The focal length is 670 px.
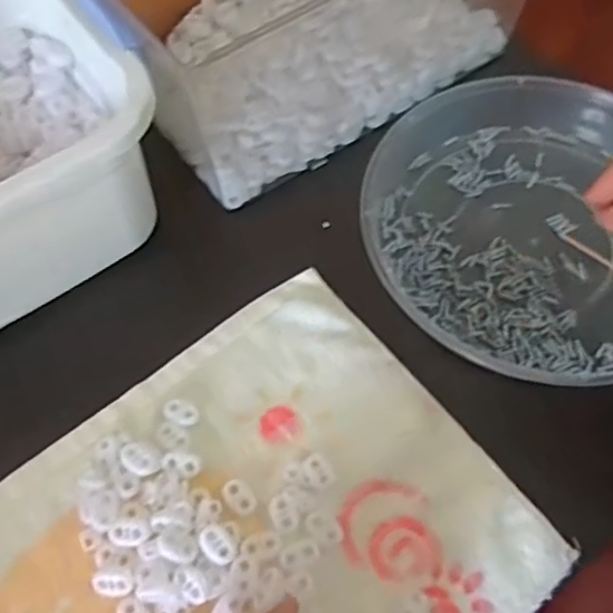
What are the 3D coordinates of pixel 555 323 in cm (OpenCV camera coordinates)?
(15.9, 1.1, 42.3)

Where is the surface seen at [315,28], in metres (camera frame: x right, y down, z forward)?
(0.008, -0.221, 0.538)

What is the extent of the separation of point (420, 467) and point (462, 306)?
11.1 cm

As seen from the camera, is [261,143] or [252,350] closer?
[252,350]

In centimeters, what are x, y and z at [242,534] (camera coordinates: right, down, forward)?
(-3.4, 12.5, 36.3)

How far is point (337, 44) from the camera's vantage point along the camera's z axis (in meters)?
0.524

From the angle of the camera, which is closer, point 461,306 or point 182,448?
point 182,448

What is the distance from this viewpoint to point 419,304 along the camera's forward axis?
0.429 m

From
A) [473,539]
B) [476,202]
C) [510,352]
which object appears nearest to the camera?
[473,539]

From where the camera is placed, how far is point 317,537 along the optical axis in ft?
1.186

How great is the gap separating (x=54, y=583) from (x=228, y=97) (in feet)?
1.146

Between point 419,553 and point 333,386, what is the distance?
0.106m

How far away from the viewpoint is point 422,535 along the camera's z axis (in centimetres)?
36.2

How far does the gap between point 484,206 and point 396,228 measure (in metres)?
0.067

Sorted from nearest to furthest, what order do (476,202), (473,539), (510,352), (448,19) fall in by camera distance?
(473,539) < (510,352) < (476,202) < (448,19)

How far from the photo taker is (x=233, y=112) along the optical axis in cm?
49.8

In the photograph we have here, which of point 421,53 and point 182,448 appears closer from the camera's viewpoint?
point 182,448

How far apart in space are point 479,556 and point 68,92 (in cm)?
38.3

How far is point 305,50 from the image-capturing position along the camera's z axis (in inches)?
20.58

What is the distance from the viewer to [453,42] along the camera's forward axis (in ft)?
1.724

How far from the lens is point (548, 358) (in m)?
0.410

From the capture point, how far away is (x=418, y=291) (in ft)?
1.426

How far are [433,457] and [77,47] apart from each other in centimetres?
34.8
